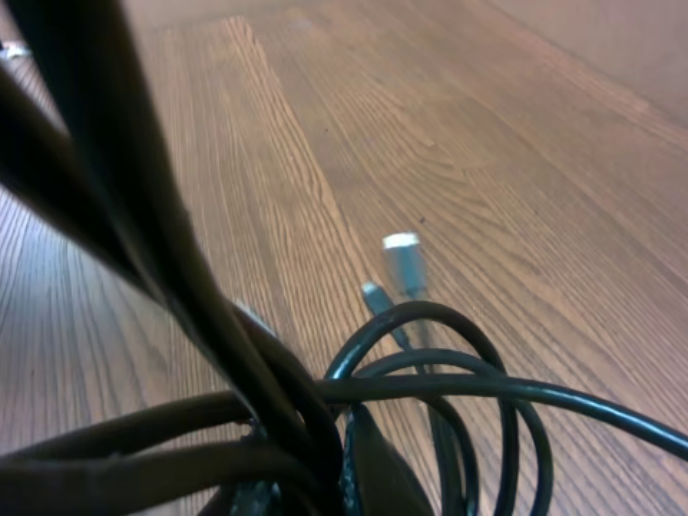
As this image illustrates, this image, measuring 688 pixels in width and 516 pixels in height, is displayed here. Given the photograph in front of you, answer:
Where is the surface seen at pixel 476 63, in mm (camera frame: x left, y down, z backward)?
(-172, -252, -605)

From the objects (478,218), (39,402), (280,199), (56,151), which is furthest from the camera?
(280,199)

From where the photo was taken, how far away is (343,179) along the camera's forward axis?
1.475 feet

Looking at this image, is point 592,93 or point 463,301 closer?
point 463,301

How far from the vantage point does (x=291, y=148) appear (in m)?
0.491

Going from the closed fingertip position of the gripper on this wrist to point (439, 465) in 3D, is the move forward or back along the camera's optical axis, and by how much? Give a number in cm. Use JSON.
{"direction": "forward", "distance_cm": 16.8}

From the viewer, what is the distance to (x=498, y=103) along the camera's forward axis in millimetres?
534

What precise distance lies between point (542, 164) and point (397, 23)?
15.22 inches

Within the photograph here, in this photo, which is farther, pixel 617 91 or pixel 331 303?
pixel 617 91

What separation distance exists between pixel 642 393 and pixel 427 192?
0.228 m

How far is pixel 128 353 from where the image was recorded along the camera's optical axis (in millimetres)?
325

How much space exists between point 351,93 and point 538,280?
0.332 meters

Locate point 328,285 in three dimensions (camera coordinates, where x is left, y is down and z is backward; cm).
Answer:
(1.2, 2.1, -35.9)

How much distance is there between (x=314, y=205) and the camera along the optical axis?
0.425 m

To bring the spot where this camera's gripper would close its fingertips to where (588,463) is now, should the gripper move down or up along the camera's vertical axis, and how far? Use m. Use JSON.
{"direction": "down", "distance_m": 0.081}

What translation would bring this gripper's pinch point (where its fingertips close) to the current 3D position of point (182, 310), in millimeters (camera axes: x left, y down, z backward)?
(17, -28, 37)

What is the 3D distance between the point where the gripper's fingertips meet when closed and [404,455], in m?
0.196

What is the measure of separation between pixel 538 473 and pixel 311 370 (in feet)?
0.475

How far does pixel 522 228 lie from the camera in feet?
1.294

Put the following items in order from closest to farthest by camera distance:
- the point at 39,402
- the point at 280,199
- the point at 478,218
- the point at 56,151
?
the point at 56,151, the point at 39,402, the point at 478,218, the point at 280,199

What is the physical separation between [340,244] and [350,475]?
1.076 ft

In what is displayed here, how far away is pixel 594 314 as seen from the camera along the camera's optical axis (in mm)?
332

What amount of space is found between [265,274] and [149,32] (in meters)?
0.579

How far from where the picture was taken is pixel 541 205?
41.2cm

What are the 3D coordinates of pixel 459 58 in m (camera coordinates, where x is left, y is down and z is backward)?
(-0.153, -0.267, -0.620)

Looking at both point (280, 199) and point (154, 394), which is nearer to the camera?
point (154, 394)

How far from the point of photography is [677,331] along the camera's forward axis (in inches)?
12.59
